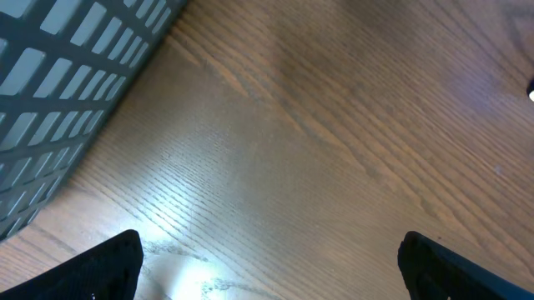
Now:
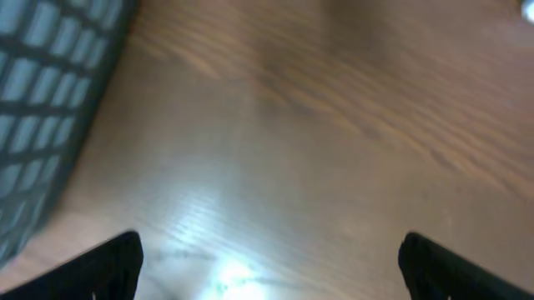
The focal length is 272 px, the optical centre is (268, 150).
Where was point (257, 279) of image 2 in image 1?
[241, 286]
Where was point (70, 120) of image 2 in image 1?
[101, 112]
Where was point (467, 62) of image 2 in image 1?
[470, 125]
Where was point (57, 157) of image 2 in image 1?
[81, 144]
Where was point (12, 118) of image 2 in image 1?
[59, 112]
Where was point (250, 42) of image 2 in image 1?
[279, 68]
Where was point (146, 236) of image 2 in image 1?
[145, 228]
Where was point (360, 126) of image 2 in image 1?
[363, 164]
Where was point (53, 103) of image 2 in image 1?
[94, 99]
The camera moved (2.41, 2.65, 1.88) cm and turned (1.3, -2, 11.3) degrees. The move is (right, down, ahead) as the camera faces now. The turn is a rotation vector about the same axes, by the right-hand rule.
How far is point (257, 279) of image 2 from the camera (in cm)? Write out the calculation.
Match in image 1: (241, 286)
Lens distortion: small
With the camera's turn undone = (241, 286) rotated by (-1.3, 2, -11.3) degrees = (278, 295)
Shift in x = 278 - 257 = 21 px
Pixels from centre = 278 - 268 = 10 px
Depth = (focal length × move right - pixels from centre × move ahead) / shift = (272 × 2.41 - 10 × 1.88) / 21 = (655.52 - 18.8) / 21 = 636.72 / 21 = 30.3 cm
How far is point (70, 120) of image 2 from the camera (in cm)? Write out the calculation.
Match in image 1: (101, 112)
Lens distortion: small
With the camera's turn undone = (101, 112) rotated by (-1.3, 2, -11.3) degrees = (111, 151)
Shift in x = 111 - 70 = 41 px
Pixels from centre = 111 - 268 = -157 px
Depth = (focal length × move right - pixels from centre × move ahead) / shift = (272 × 2.41 - (-157) × 1.88) / 41 = (655.52 - (-295.16)) / 41 = 950.68 / 41 = 23.2 cm
